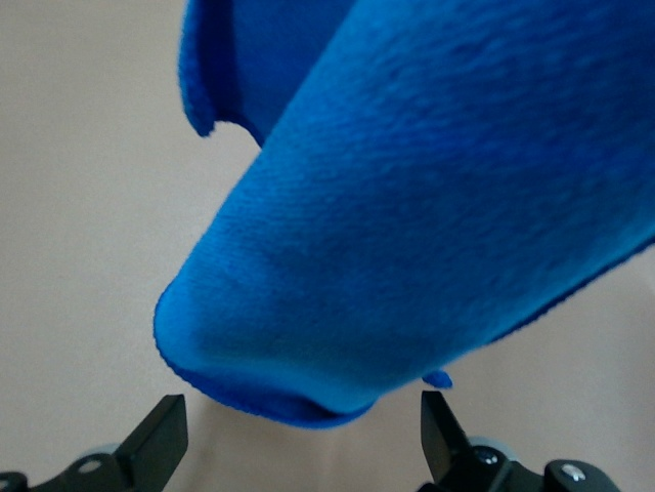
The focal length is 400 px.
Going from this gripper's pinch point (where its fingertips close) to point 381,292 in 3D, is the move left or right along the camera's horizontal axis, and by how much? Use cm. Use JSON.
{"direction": "right", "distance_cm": 2.3}

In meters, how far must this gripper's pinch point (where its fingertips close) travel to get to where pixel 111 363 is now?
0.190

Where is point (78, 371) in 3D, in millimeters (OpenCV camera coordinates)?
(-176, 84, 274)

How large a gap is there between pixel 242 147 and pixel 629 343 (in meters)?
0.480

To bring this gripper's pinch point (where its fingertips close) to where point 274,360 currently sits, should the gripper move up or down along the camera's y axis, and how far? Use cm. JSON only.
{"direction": "up", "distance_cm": 2.8}

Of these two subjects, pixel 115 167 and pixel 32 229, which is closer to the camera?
pixel 32 229

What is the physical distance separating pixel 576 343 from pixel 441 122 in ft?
1.469

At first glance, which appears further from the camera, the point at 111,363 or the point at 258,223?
the point at 111,363

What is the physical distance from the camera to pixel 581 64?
0.203ft

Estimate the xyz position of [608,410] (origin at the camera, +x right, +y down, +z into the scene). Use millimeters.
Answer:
(286, 165, 405)

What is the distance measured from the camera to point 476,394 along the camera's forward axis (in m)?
0.364

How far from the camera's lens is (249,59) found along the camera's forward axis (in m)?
0.112

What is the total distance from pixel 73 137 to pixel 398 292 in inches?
13.91

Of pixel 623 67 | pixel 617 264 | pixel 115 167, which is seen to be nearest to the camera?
pixel 623 67

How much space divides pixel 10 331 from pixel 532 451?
435 millimetres

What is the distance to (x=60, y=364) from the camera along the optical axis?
0.273m

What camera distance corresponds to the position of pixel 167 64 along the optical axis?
15.56 inches

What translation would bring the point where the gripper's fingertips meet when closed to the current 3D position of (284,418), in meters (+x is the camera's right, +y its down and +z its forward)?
(-0.008, 0.005, -0.005)

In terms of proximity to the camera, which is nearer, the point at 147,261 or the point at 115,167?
the point at 147,261

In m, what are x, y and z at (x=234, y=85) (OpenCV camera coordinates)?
(-0.028, -0.049, 0.117)

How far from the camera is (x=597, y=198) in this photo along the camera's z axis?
0.071 metres

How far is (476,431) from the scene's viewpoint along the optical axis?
1.150 ft

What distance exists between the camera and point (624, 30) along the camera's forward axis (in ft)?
0.191

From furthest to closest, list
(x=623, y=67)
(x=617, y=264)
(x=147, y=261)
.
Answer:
(x=147, y=261) → (x=617, y=264) → (x=623, y=67)

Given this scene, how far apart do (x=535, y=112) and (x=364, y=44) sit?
0.032 metres

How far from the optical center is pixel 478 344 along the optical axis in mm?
103
